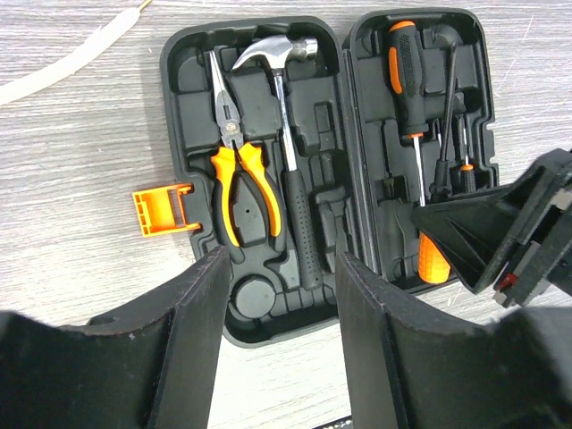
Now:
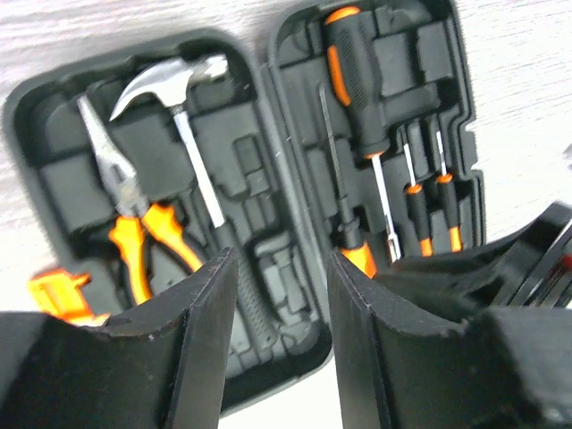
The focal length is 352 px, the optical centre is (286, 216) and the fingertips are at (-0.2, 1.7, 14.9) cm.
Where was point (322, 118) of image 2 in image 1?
[378, 103]
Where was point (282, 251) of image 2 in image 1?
[337, 203]
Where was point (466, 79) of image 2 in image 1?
[488, 90]
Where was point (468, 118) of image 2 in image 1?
[489, 119]
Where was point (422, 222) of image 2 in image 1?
[448, 199]
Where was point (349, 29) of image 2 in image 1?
[408, 34]
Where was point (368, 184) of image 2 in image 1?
[409, 160]
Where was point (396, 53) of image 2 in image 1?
[437, 62]
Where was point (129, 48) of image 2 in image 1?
[255, 20]
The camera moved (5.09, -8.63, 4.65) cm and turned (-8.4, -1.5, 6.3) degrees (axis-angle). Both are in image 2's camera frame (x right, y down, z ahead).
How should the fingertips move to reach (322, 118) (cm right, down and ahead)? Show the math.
In image 1: (378, 103)
Lens distortion: small
With the camera's turn undone = (378, 103) rotated by (8.4, 1.5, -6.3) degrees = (377, 31)
Shift in y = 31 - 118 = -87 px
Pixels from centre = 31 - 216 = -185 px
Depth = (focal length * move down - pixels from centre * move ahead) / shift = (352 * (-8.63) - (-185) * 4.65) / (-87) = (-3037.76 - (-860.25)) / (-87) = -2177.51 / (-87) = 25.0 cm
Right of the camera = (x - centre x) * depth / focal length = (322 - 286) * 25.0 / 352 = 2.6 cm
Down from the camera = (y - centre y) * depth / focal length = (118 - 216) * 25.0 / 352 = -7.0 cm
Offset = (right, down, depth) - fingertips = (2.6, -7.0, 25.0) - (-0.2, 1.7, 14.9) = (2.8, -8.7, 10.1) cm
Between the fingers? no
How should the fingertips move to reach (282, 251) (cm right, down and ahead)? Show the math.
In image 1: (337, 203)
Lens distortion: small
With the camera's turn undone = (337, 203) rotated by (8.4, 1.5, -6.3) degrees = (343, 144)
Shift in y = 144 - 251 = -107 px
Pixels from centre = 144 - 216 = -72 px
Depth = (focal length * move down - pixels from centre * move ahead) / shift = (352 * (-8.63) - (-72) * 4.65) / (-107) = (-3037.76 - (-334.8)) / (-107) = -2702.96 / (-107) = 25.3 cm
Right of the camera = (x - centre x) * depth / focal length = (282 - 286) * 25.3 / 352 = -0.3 cm
Down from the camera = (y - centre y) * depth / focal length = (251 - 216) * 25.3 / 352 = 2.5 cm
Offset = (right, down, depth) - fingertips = (-0.3, 2.5, 25.3) - (-0.2, 1.7, 14.9) = (-0.1, 0.8, 10.4) cm
Between the fingers? no
